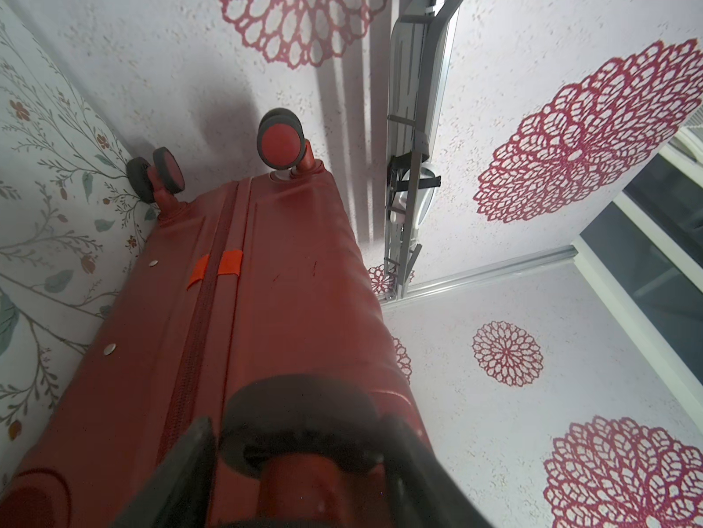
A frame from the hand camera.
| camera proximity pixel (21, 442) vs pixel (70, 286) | pixel (21, 442) |
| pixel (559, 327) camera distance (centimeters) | 89 |
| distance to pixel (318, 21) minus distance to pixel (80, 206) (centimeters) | 9 |
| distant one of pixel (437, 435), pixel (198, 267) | pixel (437, 435) |
